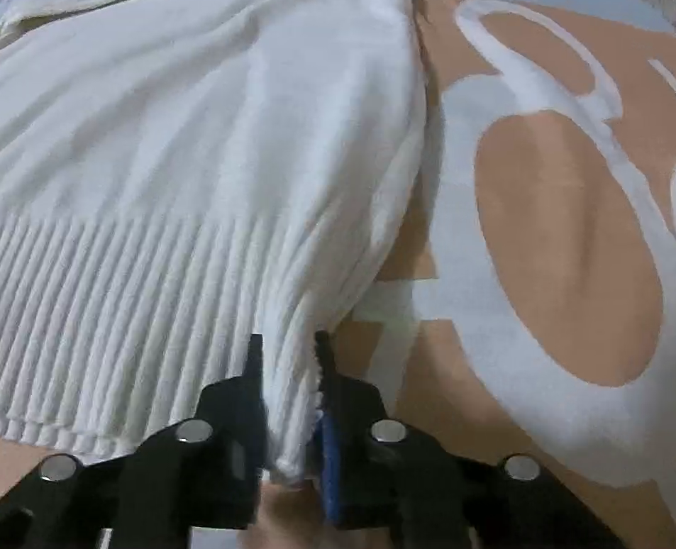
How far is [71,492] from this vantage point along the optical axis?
0.186 feet

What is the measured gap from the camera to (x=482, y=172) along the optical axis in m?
0.173

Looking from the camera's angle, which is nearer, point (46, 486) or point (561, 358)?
point (46, 486)

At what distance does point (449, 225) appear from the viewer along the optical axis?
0.159 m

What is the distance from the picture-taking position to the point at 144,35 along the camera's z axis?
0.242 meters

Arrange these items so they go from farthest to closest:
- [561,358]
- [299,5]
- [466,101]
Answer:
[299,5] → [466,101] → [561,358]

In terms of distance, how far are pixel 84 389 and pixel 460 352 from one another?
4.62 inches

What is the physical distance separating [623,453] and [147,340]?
156 mm

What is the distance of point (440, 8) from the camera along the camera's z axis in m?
0.265

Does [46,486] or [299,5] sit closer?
[46,486]

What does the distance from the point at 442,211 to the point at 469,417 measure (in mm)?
78

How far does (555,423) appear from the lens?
11.6 centimetres

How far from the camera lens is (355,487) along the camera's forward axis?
0.236 feet

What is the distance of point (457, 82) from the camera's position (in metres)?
0.210

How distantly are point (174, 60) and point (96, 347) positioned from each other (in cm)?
17.5

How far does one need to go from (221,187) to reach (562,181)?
0.143 meters

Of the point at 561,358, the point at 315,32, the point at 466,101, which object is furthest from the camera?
the point at 315,32

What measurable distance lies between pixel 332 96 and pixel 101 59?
163 mm

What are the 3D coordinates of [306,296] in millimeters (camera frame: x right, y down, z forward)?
(-9, 6, 126)

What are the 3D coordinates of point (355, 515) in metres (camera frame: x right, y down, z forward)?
(0.004, 0.043, 0.069)

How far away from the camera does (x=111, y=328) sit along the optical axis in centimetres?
12.8

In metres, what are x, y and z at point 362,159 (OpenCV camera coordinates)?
(0.010, -0.044, 0.164)
